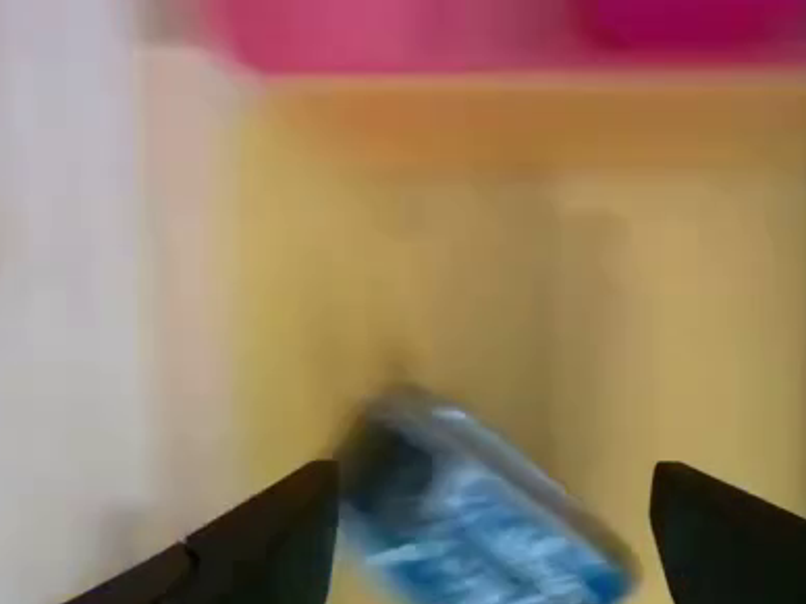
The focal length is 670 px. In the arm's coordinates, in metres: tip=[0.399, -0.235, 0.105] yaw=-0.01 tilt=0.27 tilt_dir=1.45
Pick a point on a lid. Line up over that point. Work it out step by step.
Lid: at (291, 34)
Going straight down, the gripper lands at: (456, 398)
Error right in the image: about -0.053 m
Error up in the image: about 0.114 m
Image right, in the arm's axes = (cos(yaw), sin(yaw)) = (cos(-0.01), sin(-0.01)) = (1.000, -0.010)
Image up, in the arm's axes = (-sin(yaw), cos(yaw)) = (0.010, 1.000)
Move = error right * image right + error up * image up = -0.053 * (1.000, -0.010) + 0.114 * (0.010, 1.000) = (-0.052, 0.115) m
New position = tip + move = (0.399, -0.235) + (-0.052, 0.115) = (0.347, -0.120) m
Length of the move = sqrt((-0.052)^2 + 0.115^2) = 0.126 m
Lined up before the move (within 0.02 m)? 0.126 >= 0.02, so no
